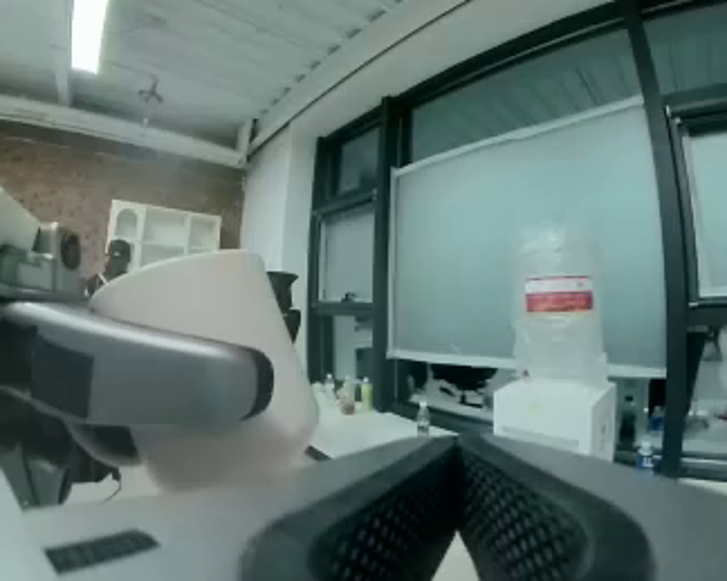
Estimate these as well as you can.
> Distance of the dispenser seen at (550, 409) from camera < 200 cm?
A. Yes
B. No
A
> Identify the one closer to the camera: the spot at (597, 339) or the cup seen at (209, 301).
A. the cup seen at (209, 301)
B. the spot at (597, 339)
A
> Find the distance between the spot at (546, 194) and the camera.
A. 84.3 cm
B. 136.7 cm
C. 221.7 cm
B
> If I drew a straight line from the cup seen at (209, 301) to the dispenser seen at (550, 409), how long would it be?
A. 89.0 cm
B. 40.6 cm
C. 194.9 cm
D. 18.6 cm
A
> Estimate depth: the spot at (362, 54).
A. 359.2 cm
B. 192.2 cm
B
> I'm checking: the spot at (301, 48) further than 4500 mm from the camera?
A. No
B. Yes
A
